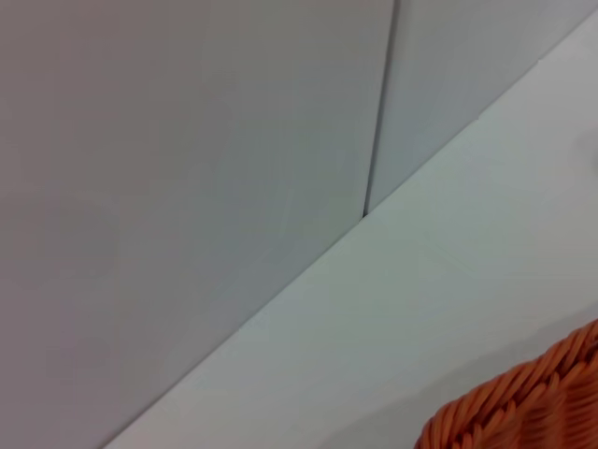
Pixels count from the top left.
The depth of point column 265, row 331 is 320mm.
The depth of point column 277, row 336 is 318mm.
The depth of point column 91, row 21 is 154mm.
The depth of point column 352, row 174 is 329mm.
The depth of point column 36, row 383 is 215mm.
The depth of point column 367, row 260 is 353mm.
